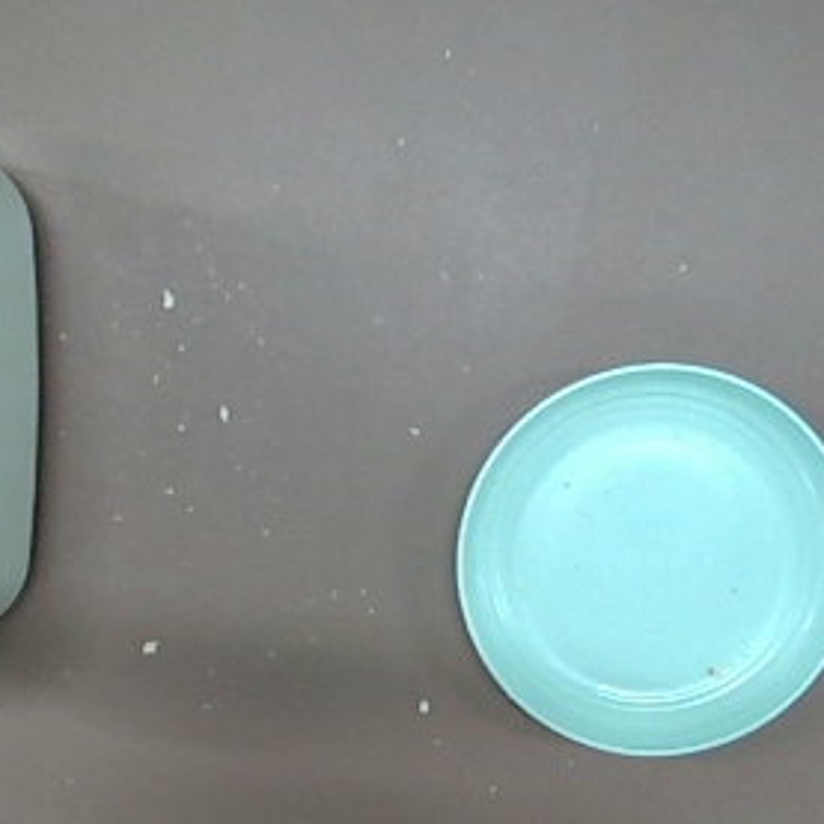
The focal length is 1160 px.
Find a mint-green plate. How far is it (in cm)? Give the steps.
Pixel: (661, 554)
Endpoints: (658, 364), (658, 754)
Apparent size = 754 - 364 = 390 px
Actual size ≈ 19.8 cm
Distance = focal length × actual size / apparent size = 1160 × 19.8 / 390 = 58.9 cm
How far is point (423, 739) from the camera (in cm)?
61.8
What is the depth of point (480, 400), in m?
0.591
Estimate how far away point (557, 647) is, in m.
0.597
